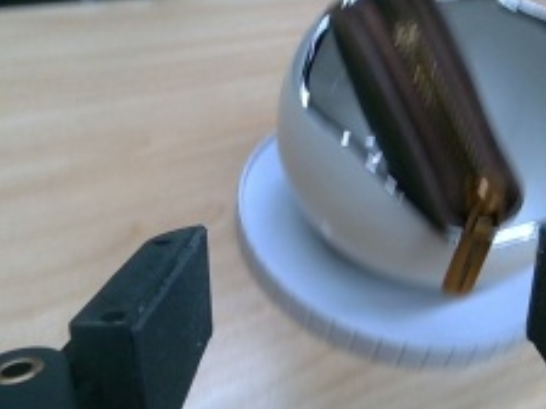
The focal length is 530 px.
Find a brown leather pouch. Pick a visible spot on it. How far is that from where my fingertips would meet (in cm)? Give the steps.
Where the fingertips would meet: at (364, 269), depth ~ 11.4 cm
Brown leather pouch: at (449, 169), depth ~ 15.2 cm
Ahead = object depth - fingertip depth = 15.2 - 11.4 = 3.8 cm
Right of the fingertips ~ 2.8 cm
Down from the fingertips ~ -2.6 cm
Straight-line distance = sqrt(ahead**2 + right**2 + down**2) = sqrt(3.8**2 + 2.8**2 + (-2.6)**2) = 5.4 cm
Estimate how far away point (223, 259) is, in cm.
24.6
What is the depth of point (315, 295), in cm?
22.2
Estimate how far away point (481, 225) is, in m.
0.150
